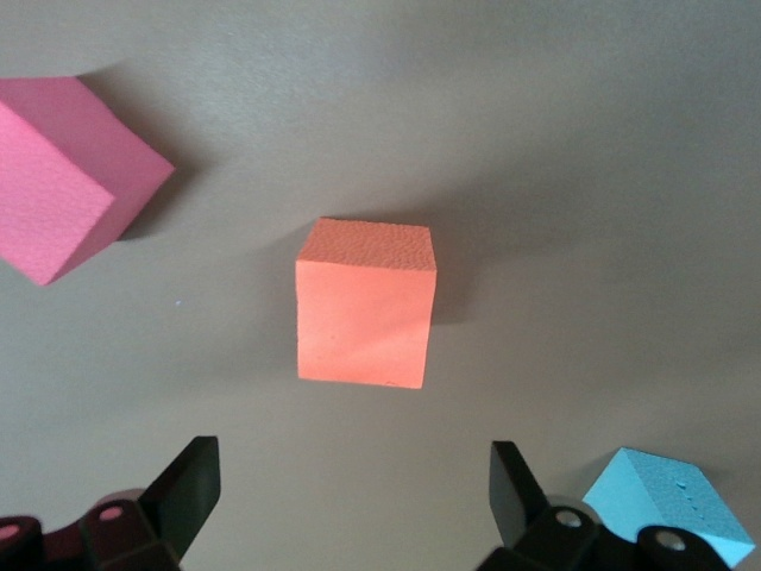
Say whether the arm needs to shift left or right to align with the crimson block seen at (60, 179). Tell me briefly.
Answer:
Confirmed: left.
Move the jaws to point at the loose orange block seen at (364, 307): how far each way? (in centimetres) Answer in a sentence.
Answer:
The offset is 0.2 cm to the right and 5.1 cm up.
By how much should the gripper move forward to bring its tips level with the loose orange block seen at (364, 307)? (in centimetres) Tell me briefly.
Answer:
Roughly 4.3 cm ahead of the tips.
I want to point straight at the crimson block seen at (60, 179). In my camera view, up or down? Answer in a sentence.
Answer:
Move the hand up.
